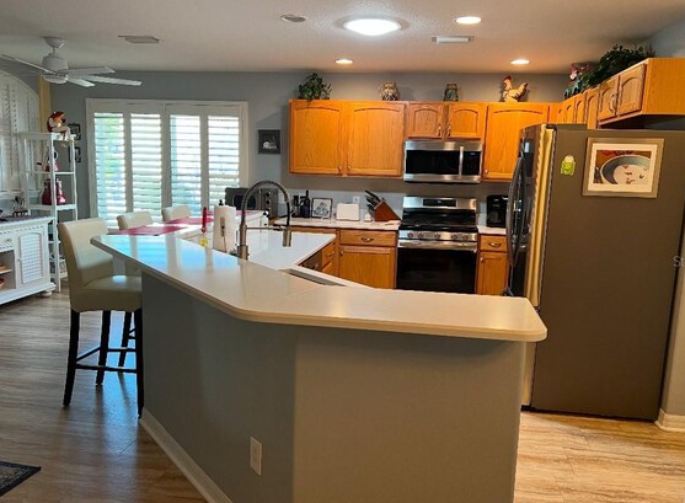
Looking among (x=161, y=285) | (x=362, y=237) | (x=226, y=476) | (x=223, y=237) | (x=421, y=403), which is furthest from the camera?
(x=362, y=237)

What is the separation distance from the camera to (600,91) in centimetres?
406

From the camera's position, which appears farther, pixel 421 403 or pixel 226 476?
pixel 226 476

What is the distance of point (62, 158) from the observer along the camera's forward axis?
6956mm

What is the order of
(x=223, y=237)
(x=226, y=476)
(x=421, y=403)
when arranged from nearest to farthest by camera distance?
(x=421, y=403), (x=226, y=476), (x=223, y=237)

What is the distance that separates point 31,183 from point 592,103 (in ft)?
19.1

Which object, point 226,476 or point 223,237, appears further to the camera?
point 223,237

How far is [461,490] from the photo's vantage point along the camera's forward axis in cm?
177

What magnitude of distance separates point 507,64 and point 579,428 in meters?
3.45

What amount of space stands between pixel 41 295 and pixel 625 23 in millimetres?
5792

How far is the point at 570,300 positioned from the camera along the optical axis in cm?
341

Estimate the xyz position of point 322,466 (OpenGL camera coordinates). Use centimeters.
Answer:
(-6, -69, -185)

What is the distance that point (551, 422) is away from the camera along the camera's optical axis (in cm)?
340

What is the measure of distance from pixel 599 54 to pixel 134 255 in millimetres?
4071

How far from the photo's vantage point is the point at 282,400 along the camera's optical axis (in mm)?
1884

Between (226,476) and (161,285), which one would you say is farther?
(161,285)

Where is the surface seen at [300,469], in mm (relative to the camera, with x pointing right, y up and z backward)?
(-136, -707, -1860)

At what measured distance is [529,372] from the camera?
3.50 m

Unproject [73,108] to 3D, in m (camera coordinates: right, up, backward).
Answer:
(-3.17, 1.68, -6.82)

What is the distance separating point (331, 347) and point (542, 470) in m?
1.64

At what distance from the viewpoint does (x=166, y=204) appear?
6723 millimetres

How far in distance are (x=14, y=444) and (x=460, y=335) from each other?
250 cm

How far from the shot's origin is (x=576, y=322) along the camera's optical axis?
3.42m
